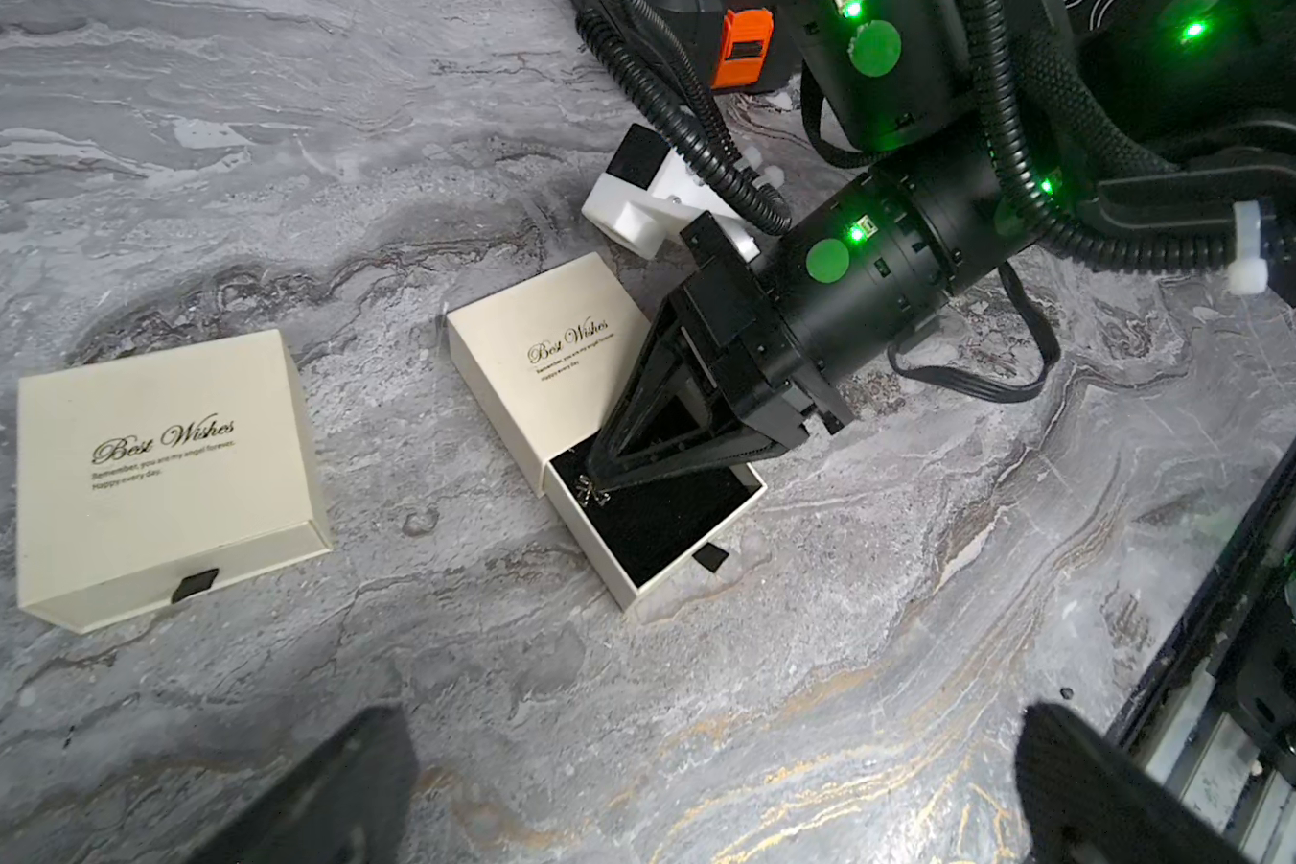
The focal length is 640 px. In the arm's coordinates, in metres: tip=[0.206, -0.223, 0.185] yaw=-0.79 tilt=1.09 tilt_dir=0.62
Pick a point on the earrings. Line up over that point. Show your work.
Earrings: pixel (591, 494)
Where the gripper would land: (585, 805)
Offset right in the picture ≈ -0.011 m
Offset up in the picture ≈ 0.104 m
Picture right, in the arm's axes = (cos(yaw), sin(yaw)) = (cos(-0.79), sin(-0.79)) = (0.704, -0.710)
Picture up, in the arm's axes = (-sin(yaw), cos(yaw)) = (0.710, 0.704)
Move = offset right × picture right + offset up × picture up = -0.011 × (0.704, -0.710) + 0.104 × (0.710, 0.704) = (0.066, 0.081) m
New position = tip + move = (0.206, -0.223) + (0.066, 0.081) = (0.272, -0.142) m
Length of the move = √(0.066² + 0.081²) = 0.104 m
Lined up already (within 0.02 m)? 0.104 ≥ 0.02, so no
